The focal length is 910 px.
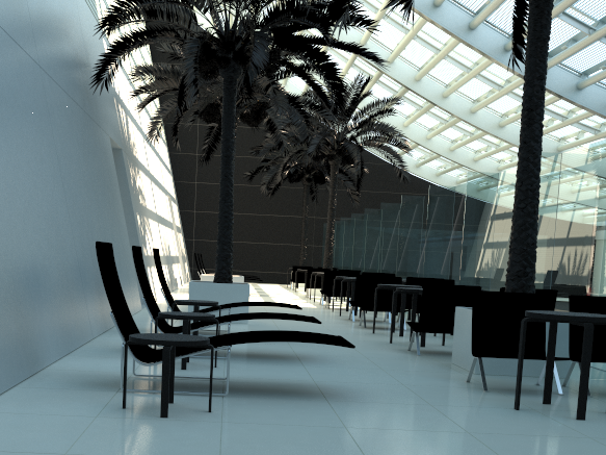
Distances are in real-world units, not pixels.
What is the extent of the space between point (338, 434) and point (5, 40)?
577 cm

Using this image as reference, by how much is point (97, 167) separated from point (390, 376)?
7.44 metres

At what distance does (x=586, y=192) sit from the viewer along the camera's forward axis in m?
11.4

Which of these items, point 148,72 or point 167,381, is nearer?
point 167,381

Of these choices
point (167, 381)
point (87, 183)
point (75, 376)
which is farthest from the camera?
point (87, 183)

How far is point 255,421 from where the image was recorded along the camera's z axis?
5.94 meters

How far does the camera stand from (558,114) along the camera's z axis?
82.8 feet

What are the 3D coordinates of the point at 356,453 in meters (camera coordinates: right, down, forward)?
(0.31, 1.29, 5.09)

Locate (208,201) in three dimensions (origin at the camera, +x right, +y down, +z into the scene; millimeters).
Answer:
(-4138, -1099, 40022)

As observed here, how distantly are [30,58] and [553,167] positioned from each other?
6748mm

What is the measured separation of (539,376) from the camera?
866cm

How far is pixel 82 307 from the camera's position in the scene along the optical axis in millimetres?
10612

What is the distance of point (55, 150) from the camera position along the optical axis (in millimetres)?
10916

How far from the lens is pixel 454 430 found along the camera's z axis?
19.7 ft

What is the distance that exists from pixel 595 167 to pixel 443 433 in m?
6.30

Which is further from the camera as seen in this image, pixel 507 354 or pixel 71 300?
pixel 71 300

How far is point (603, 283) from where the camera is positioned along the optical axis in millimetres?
9497

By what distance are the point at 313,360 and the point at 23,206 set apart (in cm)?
347

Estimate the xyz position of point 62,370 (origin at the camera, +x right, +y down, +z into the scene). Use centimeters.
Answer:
(-216, 127, 796)

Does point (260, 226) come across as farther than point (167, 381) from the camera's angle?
Yes

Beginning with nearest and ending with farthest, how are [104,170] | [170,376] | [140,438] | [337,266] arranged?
1. [140,438]
2. [170,376]
3. [104,170]
4. [337,266]

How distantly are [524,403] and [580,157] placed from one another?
5.12 meters

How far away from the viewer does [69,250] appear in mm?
10471
